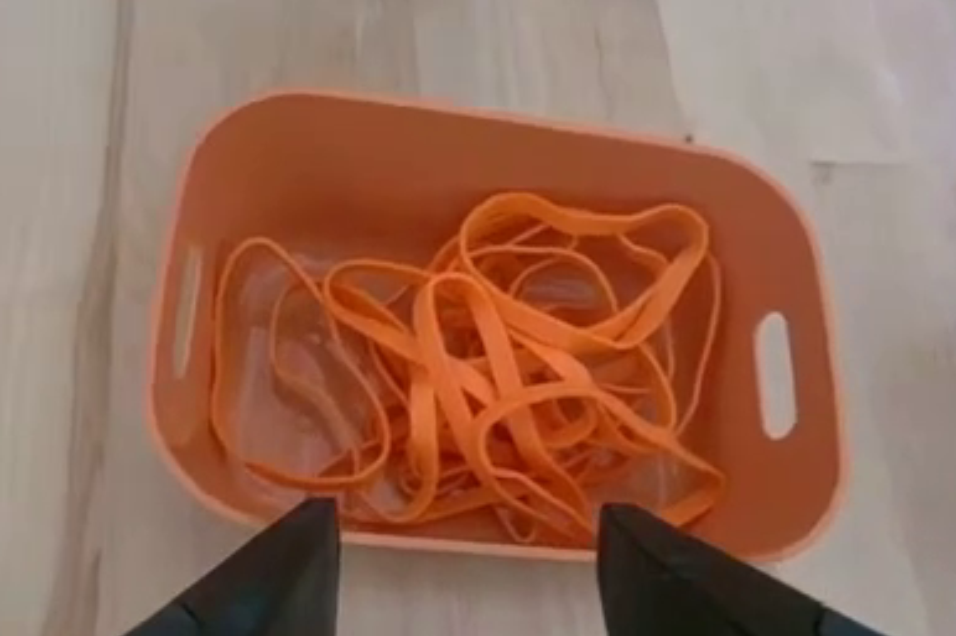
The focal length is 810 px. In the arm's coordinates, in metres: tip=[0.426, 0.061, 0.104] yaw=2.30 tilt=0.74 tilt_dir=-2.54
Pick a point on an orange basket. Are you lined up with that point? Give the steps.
Orange basket: pixel (347, 174)
Where the gripper would land if lowered vertically: (389, 619)
Offset right in the picture ≈ -0.016 m
Offset up in the picture ≈ 0.108 m
Picture right, in the arm's axes = (cos(yaw), sin(yaw)) = (cos(2.30), sin(2.30)) = (-0.666, 0.746)
Picture up, in the arm's axes = (-sin(yaw), cos(yaw)) = (-0.746, -0.666)
Move = offset right × picture right + offset up × picture up = -0.016 × (-0.666, 0.746) + 0.108 × (-0.746, -0.666) = (-0.070, -0.084) m
New position = tip + move = (0.426, 0.061) + (-0.070, -0.084) = (0.356, -0.023) m
Length of the move = √((-0.070)² + (-0.084)²) = 0.109 m
Lined up (within 0.02 m)? 0.109 ≥ 0.02, so no
